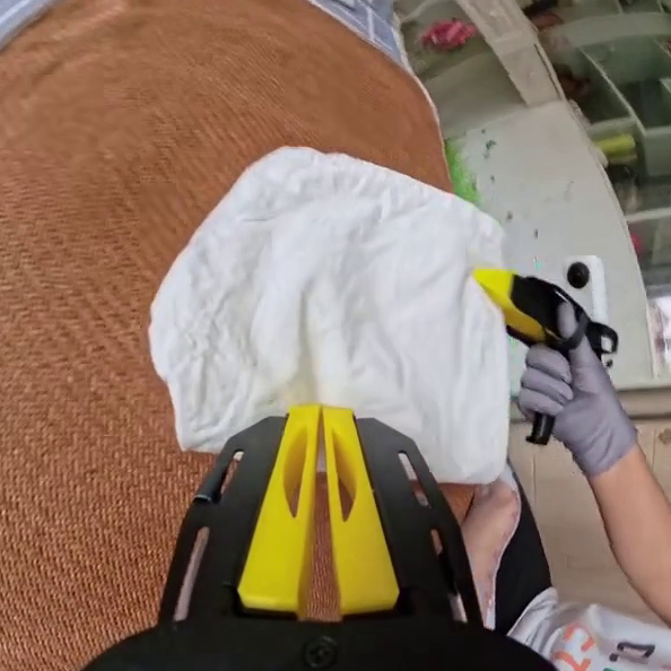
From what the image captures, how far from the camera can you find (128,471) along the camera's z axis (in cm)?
15.2

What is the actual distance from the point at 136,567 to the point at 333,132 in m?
0.492

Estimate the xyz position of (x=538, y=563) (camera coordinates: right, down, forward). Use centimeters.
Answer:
(38.4, 38.8, 40.5)

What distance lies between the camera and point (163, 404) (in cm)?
17.8

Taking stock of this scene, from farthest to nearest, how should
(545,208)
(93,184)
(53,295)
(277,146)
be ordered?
(545,208) → (277,146) → (93,184) → (53,295)

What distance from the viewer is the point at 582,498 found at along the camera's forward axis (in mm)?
1116

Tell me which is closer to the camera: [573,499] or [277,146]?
[277,146]

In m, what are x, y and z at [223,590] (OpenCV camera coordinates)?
(-0.024, 0.053, 0.050)

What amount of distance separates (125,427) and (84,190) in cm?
16.3

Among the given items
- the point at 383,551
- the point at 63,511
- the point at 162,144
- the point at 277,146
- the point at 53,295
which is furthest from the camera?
the point at 277,146

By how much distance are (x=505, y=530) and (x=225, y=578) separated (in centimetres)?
46.4

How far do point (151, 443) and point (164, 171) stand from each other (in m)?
0.201

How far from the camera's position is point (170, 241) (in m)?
0.208

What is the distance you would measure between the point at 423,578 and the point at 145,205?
0.260m

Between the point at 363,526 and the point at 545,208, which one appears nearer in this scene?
the point at 363,526

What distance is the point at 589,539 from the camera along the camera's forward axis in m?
1.014

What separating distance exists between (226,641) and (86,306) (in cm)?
19.4

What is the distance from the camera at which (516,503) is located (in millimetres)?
385

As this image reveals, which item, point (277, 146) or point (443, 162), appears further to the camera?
point (443, 162)

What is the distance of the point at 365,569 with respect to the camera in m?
0.058

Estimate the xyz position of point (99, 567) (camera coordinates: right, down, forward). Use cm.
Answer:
(-14.1, 12.7, 11.8)

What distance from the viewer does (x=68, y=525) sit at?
116 mm

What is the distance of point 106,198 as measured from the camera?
0.583 ft
